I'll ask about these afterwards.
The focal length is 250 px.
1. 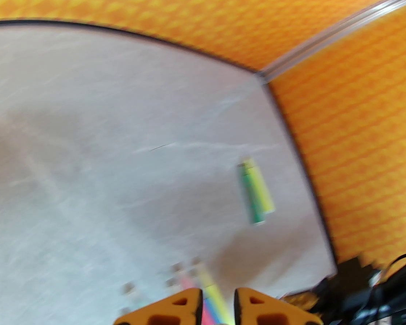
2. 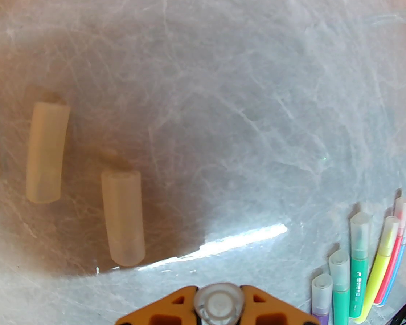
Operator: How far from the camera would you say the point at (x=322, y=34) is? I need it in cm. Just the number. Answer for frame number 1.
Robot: 62.5
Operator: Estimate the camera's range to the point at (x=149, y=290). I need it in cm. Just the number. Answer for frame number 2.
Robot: 10.6
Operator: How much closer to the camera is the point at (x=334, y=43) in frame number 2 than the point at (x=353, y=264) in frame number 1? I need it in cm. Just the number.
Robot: 7.3
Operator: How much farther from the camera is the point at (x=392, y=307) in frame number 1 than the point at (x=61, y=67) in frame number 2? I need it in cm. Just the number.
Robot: 10.7
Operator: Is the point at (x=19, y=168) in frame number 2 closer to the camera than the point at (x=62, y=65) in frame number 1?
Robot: yes
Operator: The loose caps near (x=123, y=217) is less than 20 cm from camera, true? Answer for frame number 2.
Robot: yes
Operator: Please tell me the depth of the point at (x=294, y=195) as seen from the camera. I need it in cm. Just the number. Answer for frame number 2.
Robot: 12.0
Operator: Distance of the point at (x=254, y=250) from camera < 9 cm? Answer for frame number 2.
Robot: no
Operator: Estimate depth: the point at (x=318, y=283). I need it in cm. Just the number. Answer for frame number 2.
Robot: 14.1
